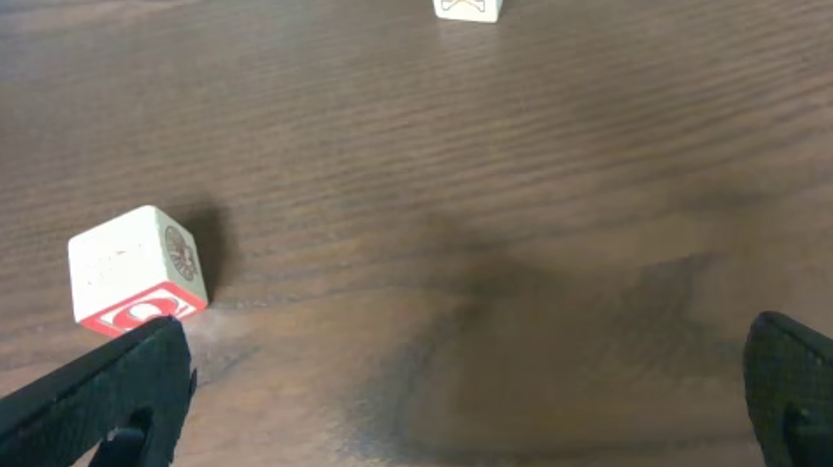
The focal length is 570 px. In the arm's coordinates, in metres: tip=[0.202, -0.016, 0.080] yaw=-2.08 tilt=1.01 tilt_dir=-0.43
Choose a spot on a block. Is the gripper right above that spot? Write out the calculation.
Block: at (137, 283)
Spot straight below the gripper: (494, 430)
Gap right in the picture ≈ -0.109 m
Gap up in the picture ≈ 0.038 m
Picture right, in the arm's axes = (cos(yaw), sin(yaw)) = (cos(-2.08), sin(-2.08)) = (-0.487, -0.873)
Picture up, in the arm's axes = (-sin(yaw), cos(yaw)) = (0.873, -0.487)
Move = gap right × picture right + gap up × picture up = -0.109 × (-0.487, -0.873) + 0.038 × (0.873, -0.487) = (0.086, 0.077) m
Target = tip + move = (0.202, -0.016) + (0.086, 0.077) = (0.288, 0.061) m
Distance to move = √(0.086² + 0.077²) = 0.115 m
Lined up (within 0.02 m)? 0.115 ≥ 0.02, so no
